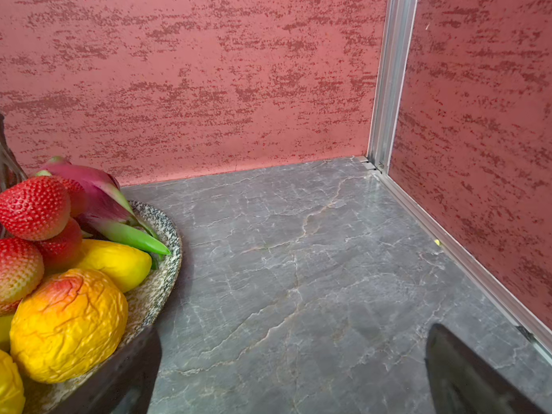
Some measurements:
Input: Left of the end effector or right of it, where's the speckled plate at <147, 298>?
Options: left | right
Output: left
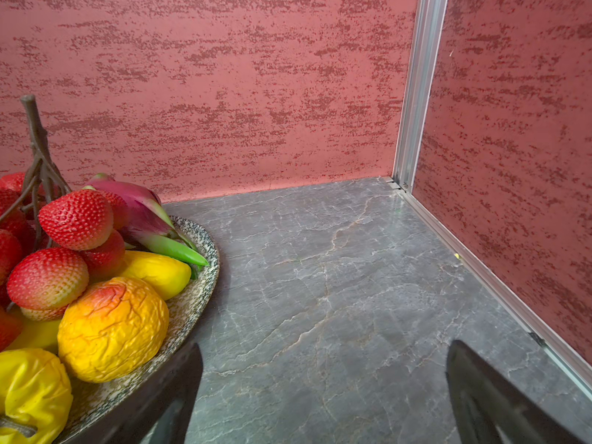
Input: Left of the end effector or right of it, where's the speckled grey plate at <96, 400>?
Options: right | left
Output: left
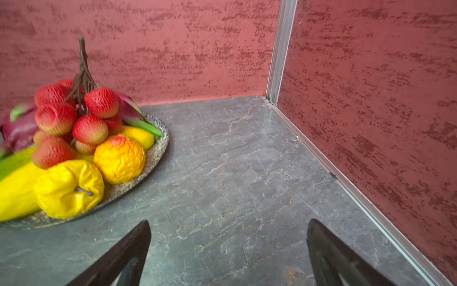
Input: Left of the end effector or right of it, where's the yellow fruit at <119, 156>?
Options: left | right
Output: left
